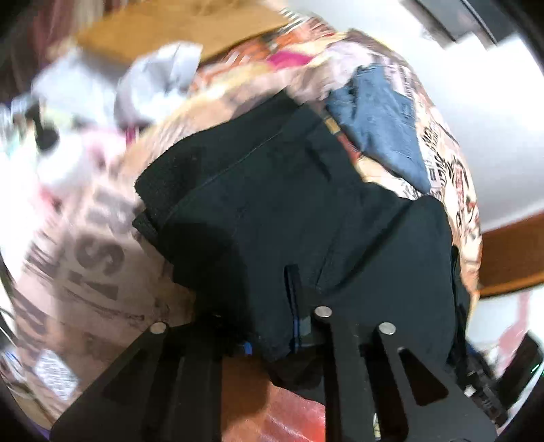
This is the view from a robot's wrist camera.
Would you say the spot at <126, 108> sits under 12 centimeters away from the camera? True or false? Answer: False.
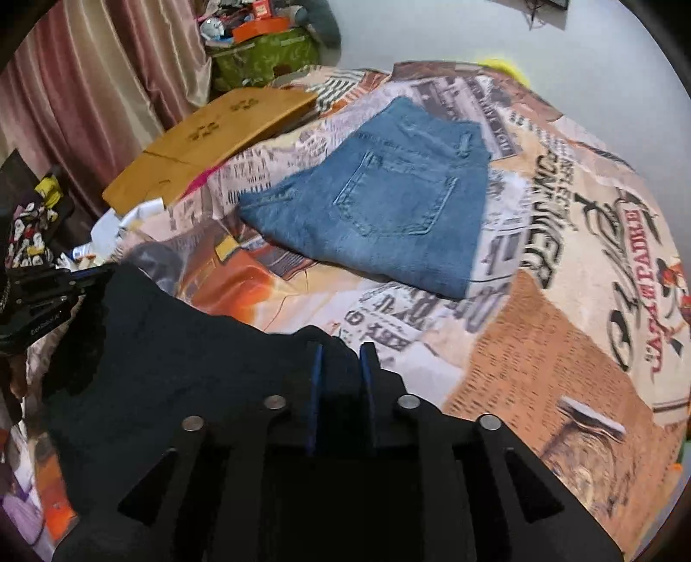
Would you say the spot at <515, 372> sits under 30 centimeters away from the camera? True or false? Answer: True.
